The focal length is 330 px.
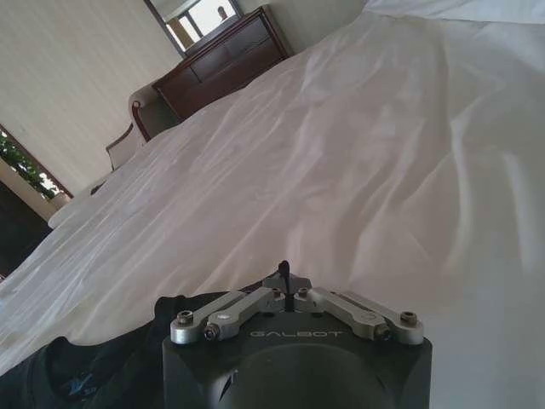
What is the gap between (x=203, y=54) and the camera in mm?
2748

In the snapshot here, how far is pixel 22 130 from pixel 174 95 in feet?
7.117

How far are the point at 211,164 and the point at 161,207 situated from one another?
12.5 centimetres

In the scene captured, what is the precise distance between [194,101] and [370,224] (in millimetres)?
2961

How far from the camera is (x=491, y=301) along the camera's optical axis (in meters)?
0.161

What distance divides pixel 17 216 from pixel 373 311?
17.632 feet

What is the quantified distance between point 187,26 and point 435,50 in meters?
3.073

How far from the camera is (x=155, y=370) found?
27.5 cm

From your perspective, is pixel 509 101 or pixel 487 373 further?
pixel 509 101

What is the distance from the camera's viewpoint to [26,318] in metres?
0.540

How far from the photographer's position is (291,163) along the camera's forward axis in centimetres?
44.9

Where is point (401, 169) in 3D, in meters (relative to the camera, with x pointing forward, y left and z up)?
(0.291, -0.116, 0.033)

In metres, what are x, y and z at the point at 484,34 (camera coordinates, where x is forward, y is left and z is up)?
(0.453, -0.296, 0.237)

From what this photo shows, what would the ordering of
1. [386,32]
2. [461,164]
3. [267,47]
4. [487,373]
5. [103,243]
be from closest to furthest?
[487,373], [461,164], [103,243], [386,32], [267,47]

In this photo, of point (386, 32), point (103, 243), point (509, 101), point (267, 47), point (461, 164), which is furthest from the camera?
point (267, 47)

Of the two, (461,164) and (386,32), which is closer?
(461,164)

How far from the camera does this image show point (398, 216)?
0.241 meters

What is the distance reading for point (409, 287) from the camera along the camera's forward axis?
7.61 inches

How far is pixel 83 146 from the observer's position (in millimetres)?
3833

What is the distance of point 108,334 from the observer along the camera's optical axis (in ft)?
1.186

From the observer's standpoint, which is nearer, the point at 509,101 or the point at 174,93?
the point at 509,101

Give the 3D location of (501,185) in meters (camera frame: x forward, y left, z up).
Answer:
(0.204, -0.143, 0.014)

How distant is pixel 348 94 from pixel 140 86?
337.4 centimetres
